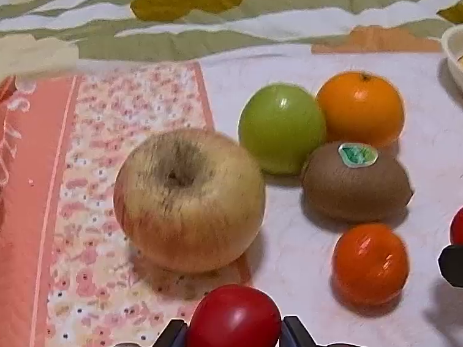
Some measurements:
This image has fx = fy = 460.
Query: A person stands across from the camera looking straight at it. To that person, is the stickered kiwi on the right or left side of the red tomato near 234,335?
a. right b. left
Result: b
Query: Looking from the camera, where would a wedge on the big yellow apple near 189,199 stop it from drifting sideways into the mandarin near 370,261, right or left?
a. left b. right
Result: b
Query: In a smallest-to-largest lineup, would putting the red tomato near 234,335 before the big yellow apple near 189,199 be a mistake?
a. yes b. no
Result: b
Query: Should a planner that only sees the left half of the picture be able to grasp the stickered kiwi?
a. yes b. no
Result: b
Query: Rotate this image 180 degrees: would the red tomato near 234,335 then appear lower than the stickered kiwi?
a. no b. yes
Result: a
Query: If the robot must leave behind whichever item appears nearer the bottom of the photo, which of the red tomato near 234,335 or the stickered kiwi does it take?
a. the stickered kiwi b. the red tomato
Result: a
